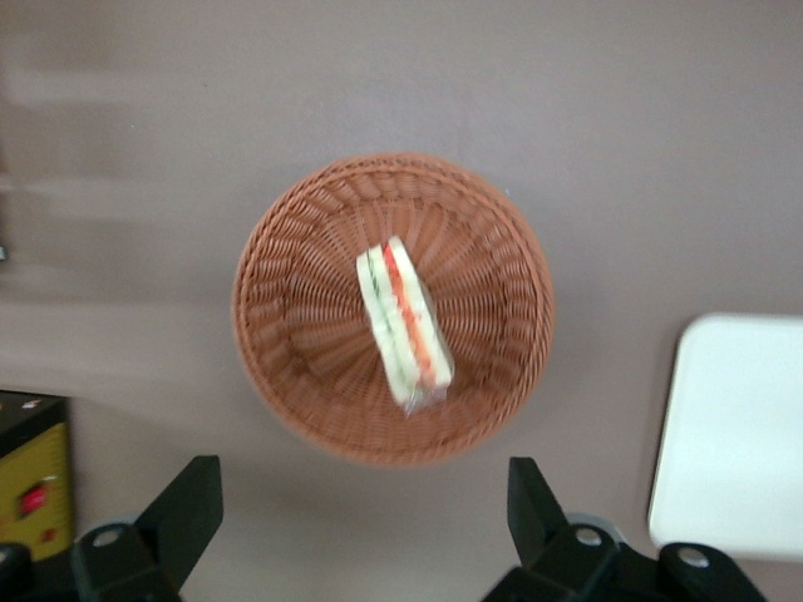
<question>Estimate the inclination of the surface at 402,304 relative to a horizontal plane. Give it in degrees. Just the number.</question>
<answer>43</answer>
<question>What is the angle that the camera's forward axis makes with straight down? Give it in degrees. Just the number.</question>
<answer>12</answer>
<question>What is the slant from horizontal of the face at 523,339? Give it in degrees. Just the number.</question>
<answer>64</answer>
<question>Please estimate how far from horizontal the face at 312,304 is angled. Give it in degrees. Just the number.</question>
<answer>5</answer>
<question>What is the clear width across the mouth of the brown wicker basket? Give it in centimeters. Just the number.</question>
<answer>27.4</answer>
